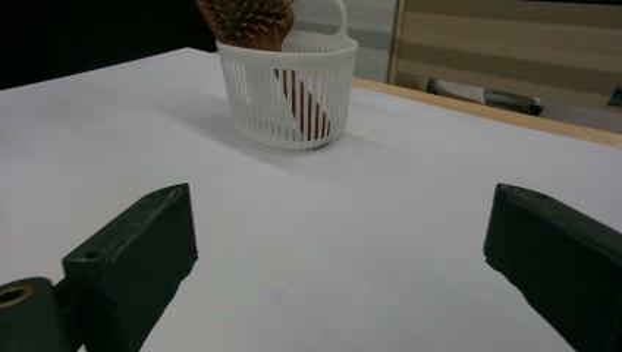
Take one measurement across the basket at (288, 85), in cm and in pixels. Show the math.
Real size: about 13.1 cm
Edge pixels: (230, 108), (354, 63)
Size in the image = sqrt((354 - 230)^2 + (108 - 63)^2) = 132 px
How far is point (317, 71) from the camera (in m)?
0.272
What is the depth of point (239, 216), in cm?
24.2
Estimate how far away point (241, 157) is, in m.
0.311
